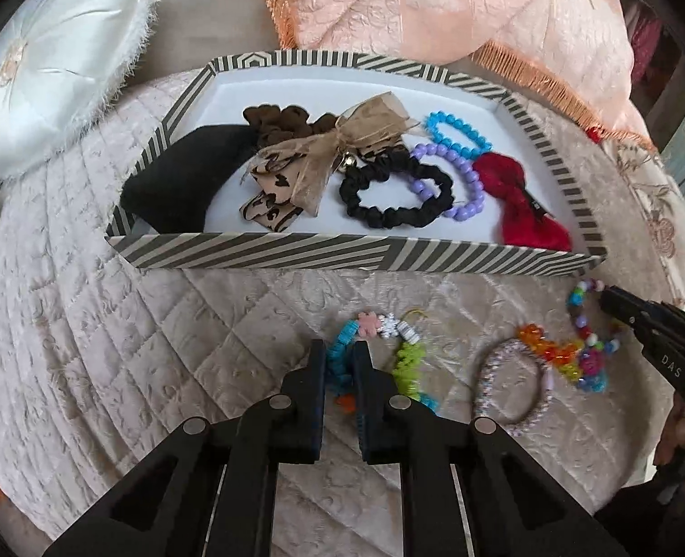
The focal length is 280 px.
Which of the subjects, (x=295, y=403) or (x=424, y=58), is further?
(x=424, y=58)

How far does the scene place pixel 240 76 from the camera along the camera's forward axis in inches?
8.69

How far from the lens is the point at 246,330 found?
13.1 centimetres

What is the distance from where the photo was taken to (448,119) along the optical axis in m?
0.22

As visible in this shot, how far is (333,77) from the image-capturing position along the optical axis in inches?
9.26

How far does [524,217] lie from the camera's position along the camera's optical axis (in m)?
0.17

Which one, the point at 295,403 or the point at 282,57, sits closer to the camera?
the point at 295,403

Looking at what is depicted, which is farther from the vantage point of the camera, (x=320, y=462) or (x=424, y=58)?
(x=424, y=58)

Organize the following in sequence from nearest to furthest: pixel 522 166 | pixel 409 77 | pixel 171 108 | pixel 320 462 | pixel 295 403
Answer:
pixel 295 403 → pixel 320 462 → pixel 171 108 → pixel 522 166 → pixel 409 77

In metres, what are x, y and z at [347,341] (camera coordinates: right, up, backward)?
(0.002, -0.029, -0.128)

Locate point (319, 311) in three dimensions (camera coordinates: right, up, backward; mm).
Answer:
(-11, -16, -139)

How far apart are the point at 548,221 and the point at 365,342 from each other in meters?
0.17

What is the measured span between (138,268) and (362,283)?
13.8 centimetres

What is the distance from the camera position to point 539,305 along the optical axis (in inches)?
6.09

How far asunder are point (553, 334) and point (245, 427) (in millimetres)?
189

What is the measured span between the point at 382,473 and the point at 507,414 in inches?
2.98

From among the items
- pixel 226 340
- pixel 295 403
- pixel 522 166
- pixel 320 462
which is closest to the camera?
pixel 295 403

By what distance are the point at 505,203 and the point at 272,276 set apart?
0.18 m

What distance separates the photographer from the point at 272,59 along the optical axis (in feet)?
0.69

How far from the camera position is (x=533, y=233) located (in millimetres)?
160

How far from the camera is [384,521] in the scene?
9.3 cm

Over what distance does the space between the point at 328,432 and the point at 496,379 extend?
0.308ft

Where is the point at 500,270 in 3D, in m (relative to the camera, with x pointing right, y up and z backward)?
(0.097, 0.006, -0.152)
